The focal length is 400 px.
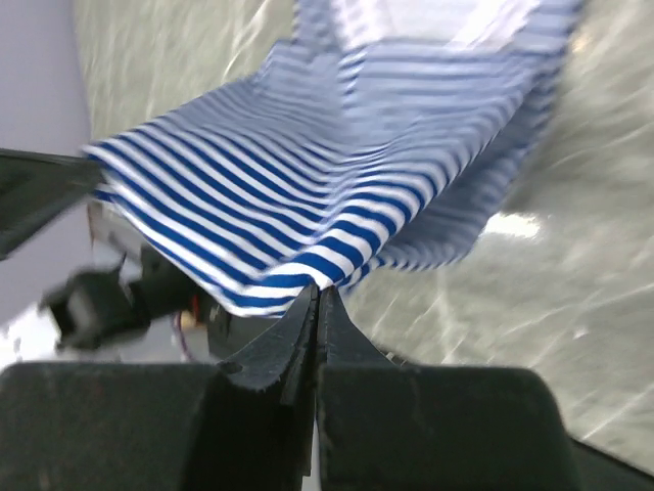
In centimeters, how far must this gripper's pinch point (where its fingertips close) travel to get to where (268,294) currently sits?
2.7

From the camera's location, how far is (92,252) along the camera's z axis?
0.718 meters

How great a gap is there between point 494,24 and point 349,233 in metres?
0.167

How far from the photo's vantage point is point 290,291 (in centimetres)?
15.5

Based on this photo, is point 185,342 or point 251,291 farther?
point 185,342

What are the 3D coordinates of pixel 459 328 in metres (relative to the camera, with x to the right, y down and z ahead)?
(0.091, 0.063, 0.295)

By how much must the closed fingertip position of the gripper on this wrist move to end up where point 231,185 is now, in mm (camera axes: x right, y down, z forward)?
(-52, -50, 72)

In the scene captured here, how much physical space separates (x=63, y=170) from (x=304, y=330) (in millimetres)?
190

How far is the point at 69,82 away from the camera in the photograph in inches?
24.12

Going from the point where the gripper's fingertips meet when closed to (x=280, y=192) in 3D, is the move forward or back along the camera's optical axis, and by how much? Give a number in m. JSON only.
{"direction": "forward", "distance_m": 0.068}

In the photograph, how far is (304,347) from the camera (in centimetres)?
8.8

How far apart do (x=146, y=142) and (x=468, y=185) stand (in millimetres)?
187

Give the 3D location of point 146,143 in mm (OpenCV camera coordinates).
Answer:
(-110, -58, 232)

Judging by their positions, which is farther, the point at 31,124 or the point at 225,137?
the point at 31,124

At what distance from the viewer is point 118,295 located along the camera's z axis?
0.436 metres

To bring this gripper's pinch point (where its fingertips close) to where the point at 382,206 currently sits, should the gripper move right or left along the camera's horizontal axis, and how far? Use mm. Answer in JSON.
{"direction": "right", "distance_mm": 26}

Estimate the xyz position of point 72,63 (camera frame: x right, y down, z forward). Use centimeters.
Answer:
(-40.4, -27.6, 60.9)

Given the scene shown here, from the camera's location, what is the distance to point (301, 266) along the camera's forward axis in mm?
156

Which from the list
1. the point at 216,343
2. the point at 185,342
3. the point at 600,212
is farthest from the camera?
the point at 185,342

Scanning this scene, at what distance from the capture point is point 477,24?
0.236 meters

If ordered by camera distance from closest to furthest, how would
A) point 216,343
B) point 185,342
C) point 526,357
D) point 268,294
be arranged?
point 268,294, point 526,357, point 216,343, point 185,342

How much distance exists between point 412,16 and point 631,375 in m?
0.257

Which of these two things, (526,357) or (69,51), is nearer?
(526,357)

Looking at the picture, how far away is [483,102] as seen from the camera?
217 millimetres

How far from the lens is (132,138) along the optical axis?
0.762ft

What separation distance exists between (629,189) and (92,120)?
2.215ft

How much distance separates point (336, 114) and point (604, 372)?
0.239m
